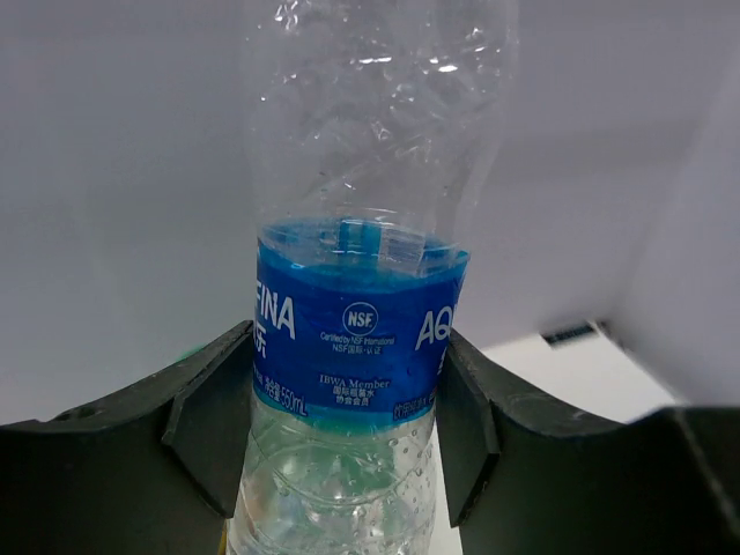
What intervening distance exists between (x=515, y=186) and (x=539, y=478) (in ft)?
1.966

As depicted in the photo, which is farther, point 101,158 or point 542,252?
point 542,252

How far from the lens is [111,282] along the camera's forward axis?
1.590ft

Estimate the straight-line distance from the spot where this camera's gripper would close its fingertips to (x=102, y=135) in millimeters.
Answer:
376

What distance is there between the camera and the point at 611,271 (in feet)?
2.580

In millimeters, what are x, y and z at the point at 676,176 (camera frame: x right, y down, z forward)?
(496, -166, 705)

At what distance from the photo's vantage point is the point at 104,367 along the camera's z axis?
539 millimetres

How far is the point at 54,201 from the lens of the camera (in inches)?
16.62

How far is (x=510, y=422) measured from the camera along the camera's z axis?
6.9 centimetres

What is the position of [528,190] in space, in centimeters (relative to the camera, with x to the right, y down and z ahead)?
(22.9, -12.5, 61.8)

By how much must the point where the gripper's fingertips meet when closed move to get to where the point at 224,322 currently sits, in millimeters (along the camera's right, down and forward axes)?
(-164, 33, 415)

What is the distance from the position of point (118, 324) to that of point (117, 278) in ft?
0.206

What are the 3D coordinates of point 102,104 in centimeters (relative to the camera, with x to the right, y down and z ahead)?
(-22.7, -15.5, 39.4)

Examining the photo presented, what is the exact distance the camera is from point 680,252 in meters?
0.727

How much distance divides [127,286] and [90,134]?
165 mm

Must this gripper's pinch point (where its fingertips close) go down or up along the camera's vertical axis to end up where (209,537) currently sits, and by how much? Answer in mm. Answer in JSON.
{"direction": "down", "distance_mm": 39}

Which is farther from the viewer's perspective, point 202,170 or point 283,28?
point 202,170

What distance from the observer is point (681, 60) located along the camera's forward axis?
58.5 cm

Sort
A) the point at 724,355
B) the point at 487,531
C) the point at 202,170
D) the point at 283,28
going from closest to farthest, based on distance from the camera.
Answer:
the point at 487,531
the point at 283,28
the point at 202,170
the point at 724,355

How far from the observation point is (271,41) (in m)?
0.403

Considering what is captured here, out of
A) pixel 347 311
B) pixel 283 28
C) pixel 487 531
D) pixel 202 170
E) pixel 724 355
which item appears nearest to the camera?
pixel 487 531

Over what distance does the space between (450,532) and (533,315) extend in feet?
1.271

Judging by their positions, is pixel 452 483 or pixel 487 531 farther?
pixel 452 483

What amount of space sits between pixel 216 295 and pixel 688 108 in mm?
693

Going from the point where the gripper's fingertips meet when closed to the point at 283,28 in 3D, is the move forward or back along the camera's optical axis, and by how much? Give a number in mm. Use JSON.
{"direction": "forward", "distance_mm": 253}

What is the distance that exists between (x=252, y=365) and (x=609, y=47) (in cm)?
60.6

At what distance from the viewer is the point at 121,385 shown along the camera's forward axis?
56.4cm
